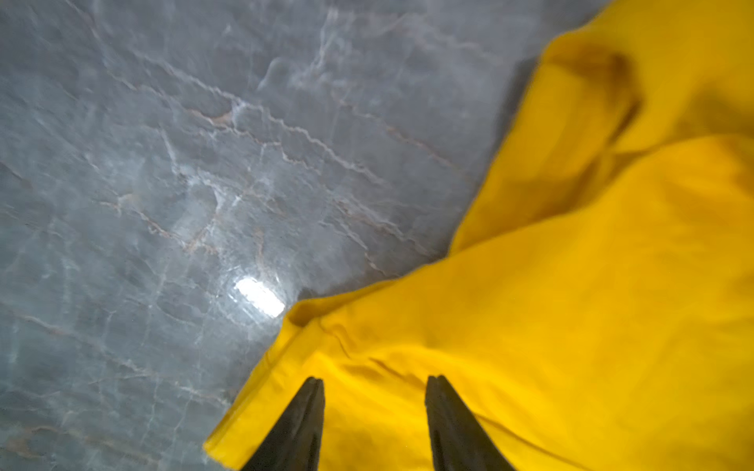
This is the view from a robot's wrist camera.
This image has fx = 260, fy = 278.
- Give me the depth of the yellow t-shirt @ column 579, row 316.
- 11.6 cm from the camera.
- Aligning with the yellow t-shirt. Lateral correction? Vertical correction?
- Move 9.0 cm to the right and 0.7 cm up.
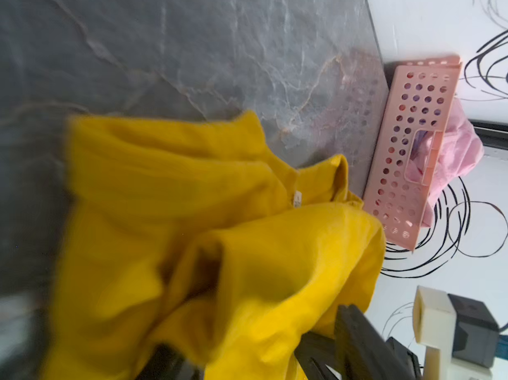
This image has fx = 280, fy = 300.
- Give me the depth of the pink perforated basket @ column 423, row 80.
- 38.3 cm from the camera.
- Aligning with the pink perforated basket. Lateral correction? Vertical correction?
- Move 21.0 cm to the right and 0.5 cm up.
